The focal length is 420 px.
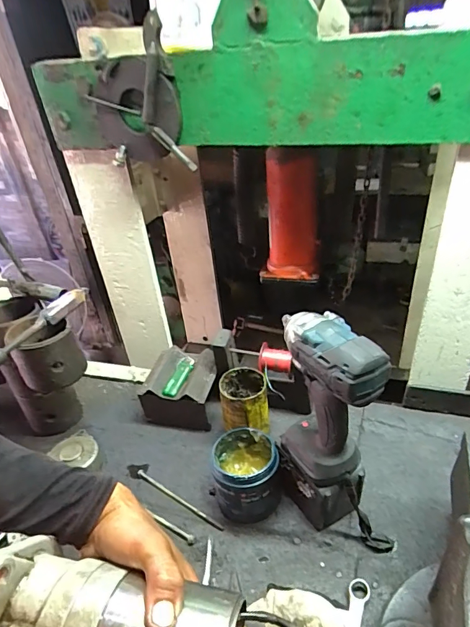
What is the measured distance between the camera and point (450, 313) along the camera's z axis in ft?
2.39

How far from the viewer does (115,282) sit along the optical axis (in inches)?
37.68

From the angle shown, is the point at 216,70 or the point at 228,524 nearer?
the point at 228,524

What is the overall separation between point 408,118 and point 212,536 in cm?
63.2

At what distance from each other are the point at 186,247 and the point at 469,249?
727 millimetres

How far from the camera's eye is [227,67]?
0.64 meters

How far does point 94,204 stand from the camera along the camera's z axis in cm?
86.5

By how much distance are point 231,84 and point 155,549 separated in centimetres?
60.3

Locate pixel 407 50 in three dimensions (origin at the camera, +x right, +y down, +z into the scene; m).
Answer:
(0.215, -0.317, 0.562)

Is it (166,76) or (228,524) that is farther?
(166,76)

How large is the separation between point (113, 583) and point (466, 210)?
664mm

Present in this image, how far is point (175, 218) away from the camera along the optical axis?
1.16 meters

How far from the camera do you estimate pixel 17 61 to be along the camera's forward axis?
6.128 feet

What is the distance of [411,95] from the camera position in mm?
591

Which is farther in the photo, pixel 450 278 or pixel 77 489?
pixel 450 278

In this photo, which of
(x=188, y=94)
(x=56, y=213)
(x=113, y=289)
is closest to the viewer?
(x=188, y=94)

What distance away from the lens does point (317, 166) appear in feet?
2.66

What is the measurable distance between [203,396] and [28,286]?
12.55 inches

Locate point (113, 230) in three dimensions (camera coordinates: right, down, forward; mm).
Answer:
(-237, -154, 881)

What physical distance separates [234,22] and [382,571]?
0.73m

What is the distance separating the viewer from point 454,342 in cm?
75.3

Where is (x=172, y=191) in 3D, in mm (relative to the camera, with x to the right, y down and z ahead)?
(-153, -292, 1120)

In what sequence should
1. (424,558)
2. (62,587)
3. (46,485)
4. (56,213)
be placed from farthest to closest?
(56,213)
(424,558)
(46,485)
(62,587)
